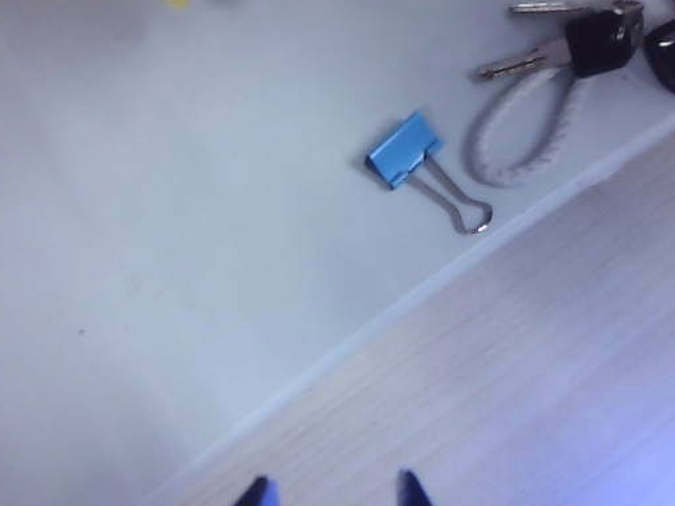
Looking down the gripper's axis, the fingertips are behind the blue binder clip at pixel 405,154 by 138 mm.
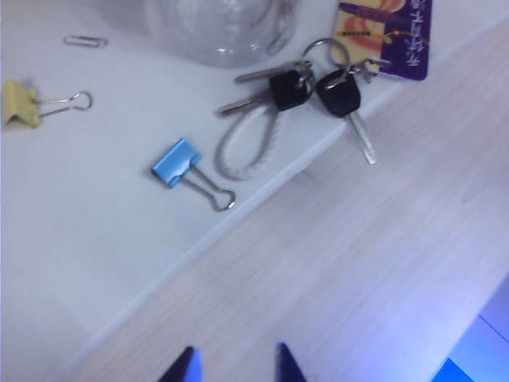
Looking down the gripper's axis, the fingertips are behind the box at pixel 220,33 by 216 mm.
